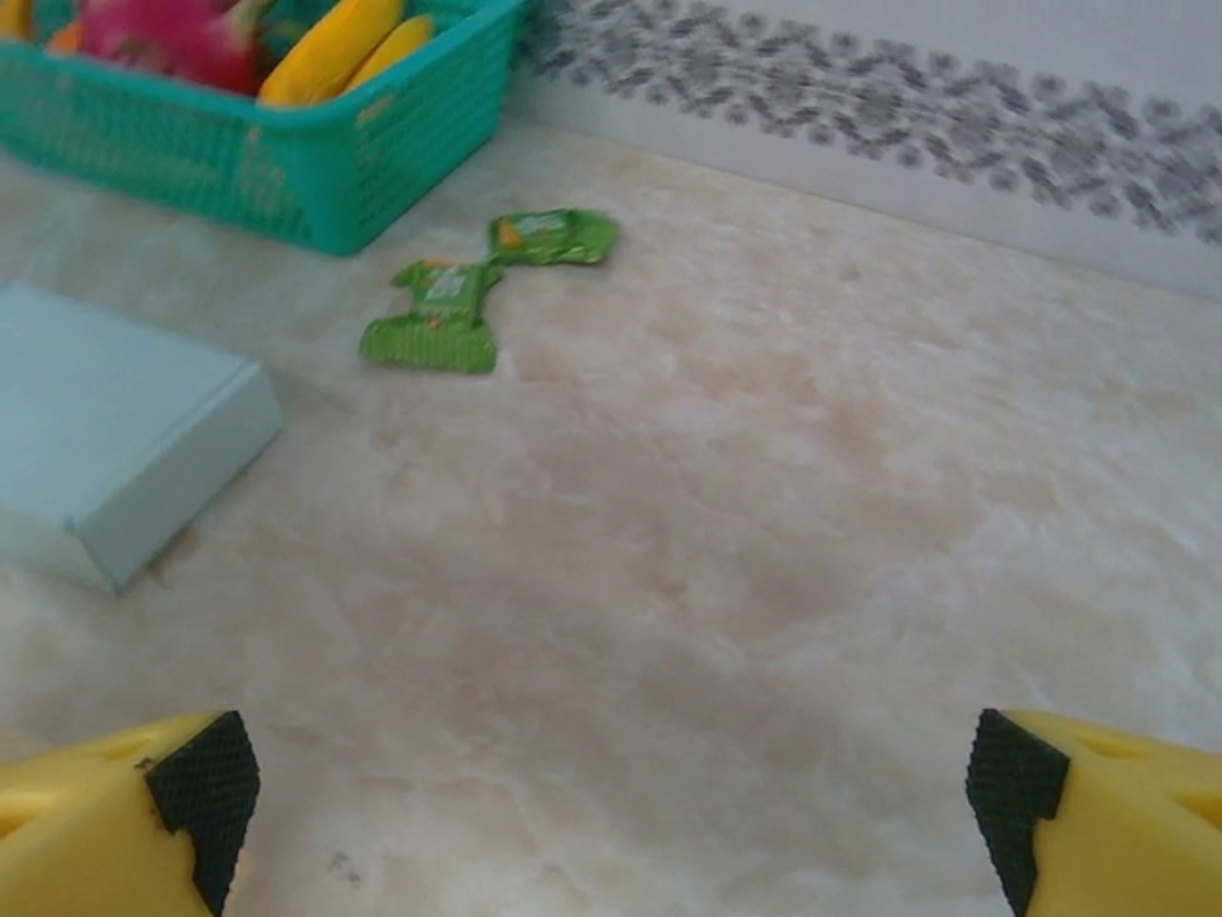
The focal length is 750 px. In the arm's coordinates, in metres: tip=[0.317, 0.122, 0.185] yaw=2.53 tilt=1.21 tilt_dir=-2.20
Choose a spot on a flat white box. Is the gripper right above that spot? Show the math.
Flat white box: at (107, 459)
Going straight down, the gripper lands: below the picture
Gap right in the picture ~ -0.192 m
Gap up in the picture ~ 0.164 m
Picture right, in the arm's axes = (cos(yaw), sin(yaw)) = (cos(2.53), sin(2.53)) = (-0.819, 0.574)
Picture up, in the arm's axes = (-sin(yaw), cos(yaw)) = (-0.574, -0.819)
Move = gap right * picture right + gap up * picture up = -0.192 * (-0.819, 0.574) + 0.164 * (-0.574, -0.819) = (0.063, -0.245) m
Goal = tip + move = (0.317, 0.122) + (0.063, -0.245) = (0.380, -0.123) m
Length of the move = sqrt(0.063**2 + (-0.245)**2) = 0.253 m
Lined up (within 0.02 m)? 0.253 >= 0.02, so no
